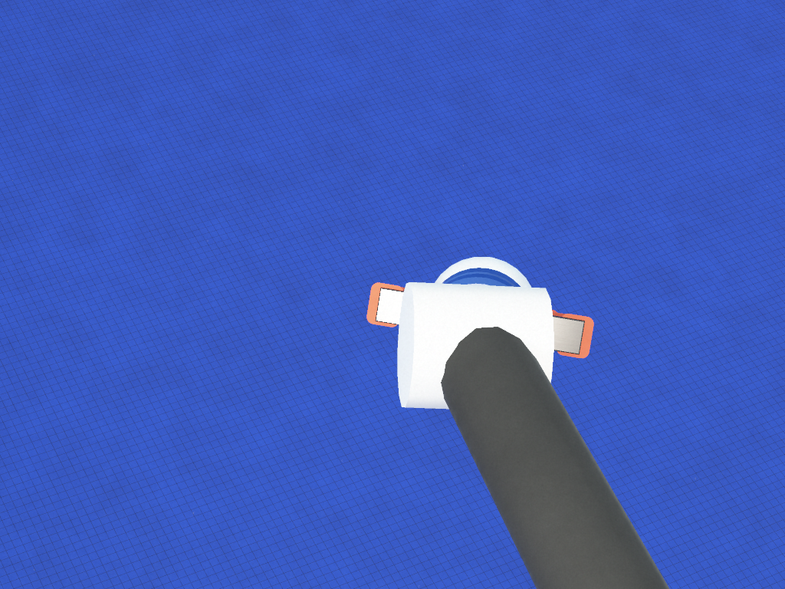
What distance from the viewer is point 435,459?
2334 millimetres

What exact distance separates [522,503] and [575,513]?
28mm

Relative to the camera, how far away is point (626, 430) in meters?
2.401

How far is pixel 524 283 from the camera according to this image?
107.9 centimetres

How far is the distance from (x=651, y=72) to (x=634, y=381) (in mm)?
608

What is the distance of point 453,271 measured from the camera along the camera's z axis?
42.44 inches

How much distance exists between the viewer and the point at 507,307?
0.838 metres

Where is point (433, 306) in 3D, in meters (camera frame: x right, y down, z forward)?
(0.018, 0.005, 0.833)

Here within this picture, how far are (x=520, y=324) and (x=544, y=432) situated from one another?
3.23 inches

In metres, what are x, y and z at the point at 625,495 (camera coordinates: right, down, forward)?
(0.283, 0.244, 2.332)

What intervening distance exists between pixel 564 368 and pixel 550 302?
1.624 m

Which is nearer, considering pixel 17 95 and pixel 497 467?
pixel 497 467

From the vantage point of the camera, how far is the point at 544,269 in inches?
101.14

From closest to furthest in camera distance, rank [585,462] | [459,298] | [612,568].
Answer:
[612,568], [585,462], [459,298]

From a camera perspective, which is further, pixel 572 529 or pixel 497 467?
pixel 497 467

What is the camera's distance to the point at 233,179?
261.1 centimetres

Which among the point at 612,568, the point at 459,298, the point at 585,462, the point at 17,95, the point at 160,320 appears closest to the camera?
the point at 612,568

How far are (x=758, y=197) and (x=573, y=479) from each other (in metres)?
2.038

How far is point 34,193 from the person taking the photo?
8.366 ft

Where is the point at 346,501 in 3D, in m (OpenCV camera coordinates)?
(-0.054, 0.245, 2.277)

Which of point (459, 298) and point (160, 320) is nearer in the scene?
point (459, 298)

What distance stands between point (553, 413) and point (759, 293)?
1.861 m

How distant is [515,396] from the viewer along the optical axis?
0.784m
